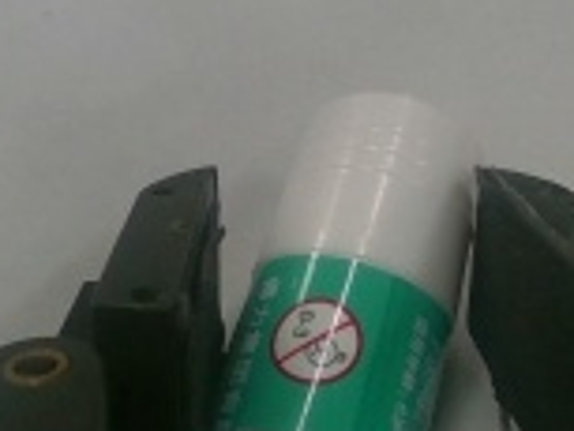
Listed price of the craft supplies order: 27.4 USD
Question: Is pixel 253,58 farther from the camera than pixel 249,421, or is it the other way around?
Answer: pixel 253,58

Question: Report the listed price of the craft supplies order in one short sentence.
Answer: The listed price is 27.4 USD.

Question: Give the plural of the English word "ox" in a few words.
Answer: The plural is "oxen".

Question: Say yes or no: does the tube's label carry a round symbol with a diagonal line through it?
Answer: Yes, it does.

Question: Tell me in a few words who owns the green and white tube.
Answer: Can't tell from the photo.

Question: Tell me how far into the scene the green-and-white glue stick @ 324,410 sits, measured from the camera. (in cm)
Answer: 9.2 cm

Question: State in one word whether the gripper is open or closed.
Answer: Open

